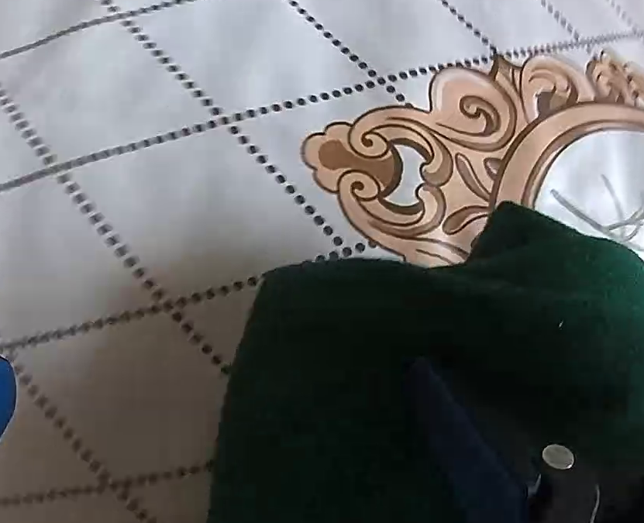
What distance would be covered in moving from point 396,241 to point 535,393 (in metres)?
0.07

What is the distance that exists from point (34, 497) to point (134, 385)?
0.191ft

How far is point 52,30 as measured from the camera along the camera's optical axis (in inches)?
5.89

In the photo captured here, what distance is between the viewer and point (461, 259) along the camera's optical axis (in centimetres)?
17.1

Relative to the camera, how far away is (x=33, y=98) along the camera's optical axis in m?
0.15

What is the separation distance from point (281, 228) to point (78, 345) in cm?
7.8

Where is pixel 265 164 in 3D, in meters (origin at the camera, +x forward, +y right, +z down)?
(0.160, -0.019, -0.033)

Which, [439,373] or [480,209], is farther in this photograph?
[480,209]

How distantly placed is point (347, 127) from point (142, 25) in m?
0.09

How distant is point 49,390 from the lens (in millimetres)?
135

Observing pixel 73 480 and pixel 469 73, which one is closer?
pixel 73 480

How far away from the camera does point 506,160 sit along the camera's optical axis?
0.18 meters

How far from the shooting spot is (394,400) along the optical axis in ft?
0.38

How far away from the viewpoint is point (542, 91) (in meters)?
0.19

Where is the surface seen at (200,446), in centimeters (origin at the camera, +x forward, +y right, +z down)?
(14.3, -3.7, 6.1)

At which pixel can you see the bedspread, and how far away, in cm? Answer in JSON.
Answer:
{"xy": [206, 0], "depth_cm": 16.3}

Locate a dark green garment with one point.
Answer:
(335, 440)

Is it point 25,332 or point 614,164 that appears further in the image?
point 614,164

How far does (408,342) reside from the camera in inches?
4.71
